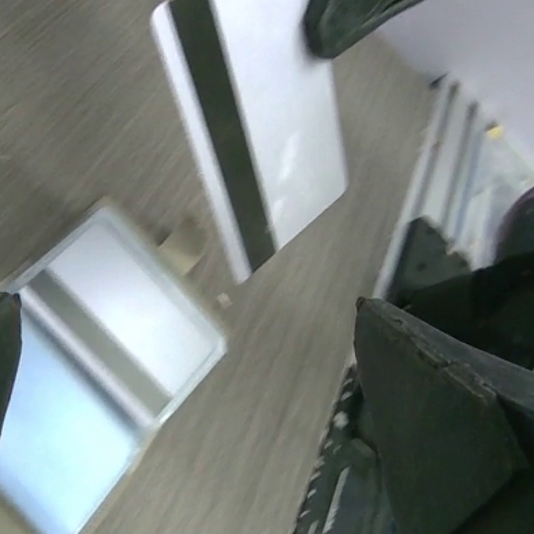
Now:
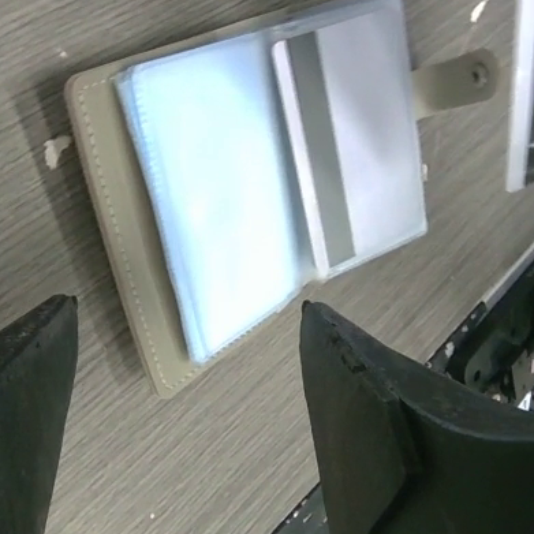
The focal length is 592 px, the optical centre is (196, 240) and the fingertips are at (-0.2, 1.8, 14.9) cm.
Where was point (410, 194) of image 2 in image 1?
[190, 327]
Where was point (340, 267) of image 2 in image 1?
[165, 412]
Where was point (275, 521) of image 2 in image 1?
out of view
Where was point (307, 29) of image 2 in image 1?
[39, 269]
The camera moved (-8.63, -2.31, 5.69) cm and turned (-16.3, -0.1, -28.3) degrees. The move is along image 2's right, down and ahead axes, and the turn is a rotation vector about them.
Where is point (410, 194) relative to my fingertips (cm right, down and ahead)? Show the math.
In image 1: (190, 327)
Lens distortion: small
Without the rotation = (190, 327) rotated by (16.3, 0.1, 28.3) degrees = (192, 151)
Disparity in x = 192 - 410 = -218 px
Pixels from centre = 192 - 196 = -4 px
Depth = (focal length × move right - pixels from centre × move ahead) / disparity = (592 × (-8.63) - (-4) × 5.69) / (-218) = (-5108.96 - (-22.76)) / (-218) = -5086.2 / (-218) = 23.3 cm
Right of the camera = (x - centre x) × depth / focal length = (410 - 196) × 23.3 / 592 = 8.4 cm
Down from the camera = (y - centre y) × depth / focal length = (194 - 240) × 23.3 / 592 = -1.8 cm
From the fingertips = (right, down, depth) - fingertips = (8.4, -1.8, 23.3) - (-0.2, 1.8, 14.9) = (8.6, -3.6, 8.4) cm
Between the fingers? no
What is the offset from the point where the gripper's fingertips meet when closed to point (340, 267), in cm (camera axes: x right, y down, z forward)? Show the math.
In image 1: (165, 412)
Lens distortion: small
Without the rotation = (165, 412) rotated by (16.3, 0.1, 28.3) degrees = (132, 212)
Disparity in x = 132 - 340 = -208 px
Pixels from centre = 132 - 196 = -64 px
Depth = (focal length × move right - pixels from centre × move ahead) / disparity = (592 × (-8.63) - (-64) × 5.69) / (-208) = (-5108.96 - (-364.16)) / (-208) = -4744.8 / (-208) = 22.8 cm
Right of the camera = (x - centre x) × depth / focal length = (340 - 196) × 22.8 / 592 = 5.5 cm
Down from the camera = (y - centre y) × depth / focal length = (267 - 240) × 22.8 / 592 = 1.0 cm
From the fingertips = (right, down, depth) - fingertips = (5.5, 1.0, 22.8) - (-0.2, 1.8, 14.9) = (5.7, -0.8, 7.9) cm
Between the fingers? no
